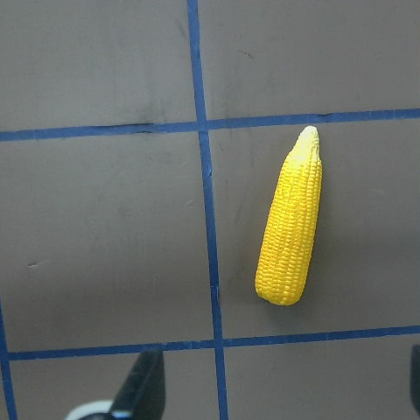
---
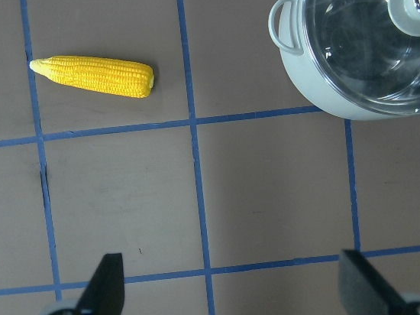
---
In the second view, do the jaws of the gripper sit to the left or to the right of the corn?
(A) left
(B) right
(B)
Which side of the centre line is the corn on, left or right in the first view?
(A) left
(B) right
(B)
